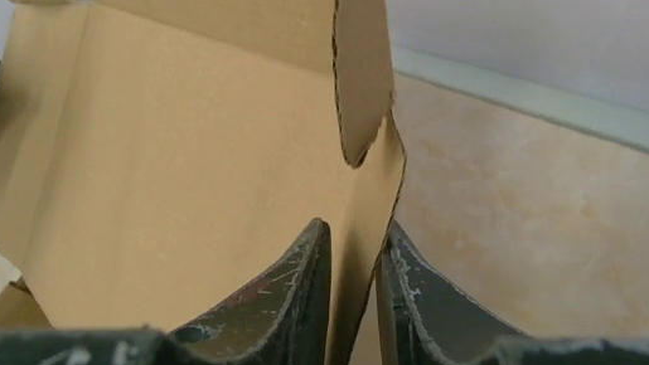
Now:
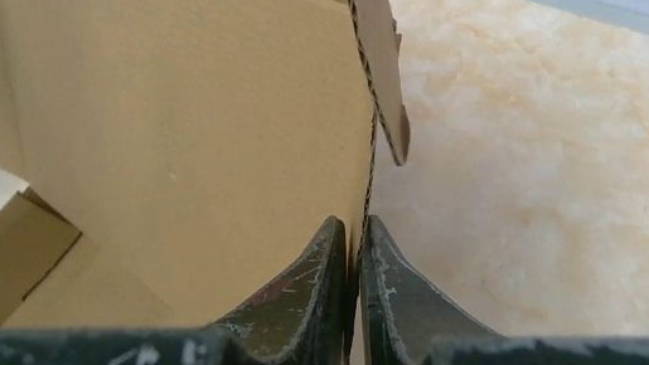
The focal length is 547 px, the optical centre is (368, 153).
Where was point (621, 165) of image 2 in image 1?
hidden
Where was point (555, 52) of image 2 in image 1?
[518, 177]
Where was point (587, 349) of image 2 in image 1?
on the gripper
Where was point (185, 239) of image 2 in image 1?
out of view
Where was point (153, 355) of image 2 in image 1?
on the gripper
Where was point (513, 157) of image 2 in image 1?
hidden
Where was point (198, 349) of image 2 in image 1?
on the gripper
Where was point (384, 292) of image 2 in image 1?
on the gripper
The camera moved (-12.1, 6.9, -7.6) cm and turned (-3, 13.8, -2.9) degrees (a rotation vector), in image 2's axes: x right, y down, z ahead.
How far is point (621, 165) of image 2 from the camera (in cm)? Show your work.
In image 1: hidden, so can't triangulate
Estimated depth ≈ 32.2 cm
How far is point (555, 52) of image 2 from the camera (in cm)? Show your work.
In image 1: (518, 177)
Lens distortion: small
Corrected for the turn = (518, 177) rotated by (3, -13.8, 2.9) degrees = (382, 152)
Shift in x = 382 − 555 = -173 px
Pixels from centre = 382 − 368 = 14 px
Depth = (focal length × move right − pixels from centre × move ahead) / shift = (547 × (-12.1) − 14 × (-7.6)) / (-173) = (-6618.7 − (-106.4)) / (-173) = -6512.3 / (-173) = 37.6 cm
